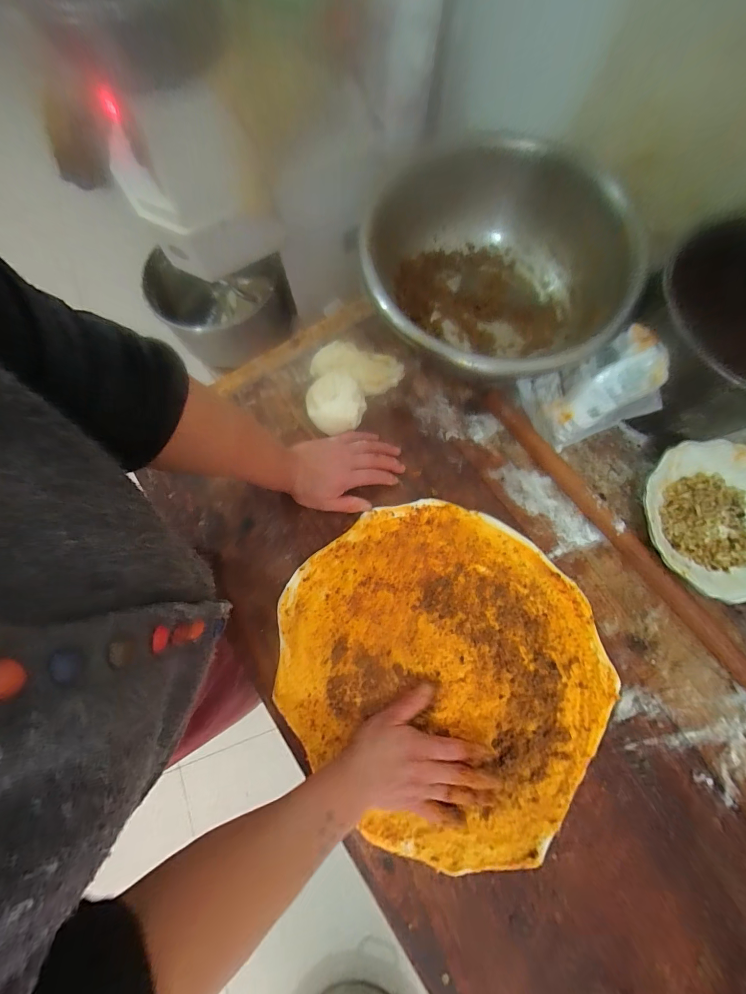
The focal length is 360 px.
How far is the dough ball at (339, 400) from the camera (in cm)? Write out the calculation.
Edge pixels: (335, 370), (335, 436)
True span ≈ 8.9 cm
Span in the image = 436 − 370 = 66 px
Depth = focal length × true span / span in the image = 360 × 8.9 / 66 = 48.5 cm
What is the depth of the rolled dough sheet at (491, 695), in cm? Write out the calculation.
Edge pixels: (446, 501), (446, 874)
True span ≈ 44.6 cm
Span in the image = 874 − 501 = 373 px
Depth = focal length × true span / span in the image = 360 × 44.6 / 373 = 43.0 cm
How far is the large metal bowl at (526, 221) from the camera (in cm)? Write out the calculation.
Edge pixels: (360, 257), (647, 257)
True span ≈ 37.9 cm
Span in the image = 647 − 360 = 287 px
Depth = focal length × true span / span in the image = 360 × 37.9 / 287 = 47.5 cm
